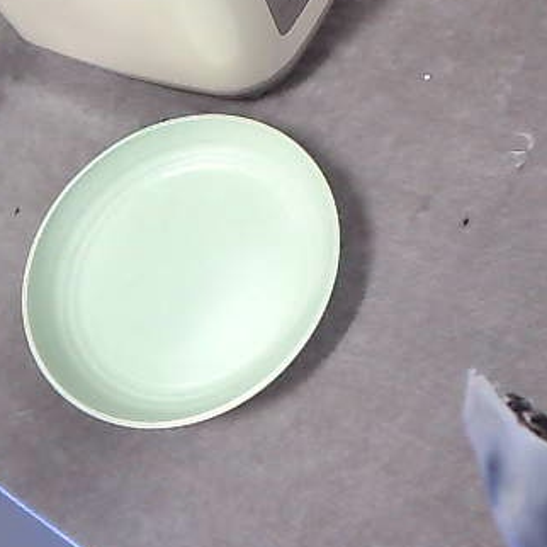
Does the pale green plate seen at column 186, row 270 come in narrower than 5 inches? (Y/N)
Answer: N
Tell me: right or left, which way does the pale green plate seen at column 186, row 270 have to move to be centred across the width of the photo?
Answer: right
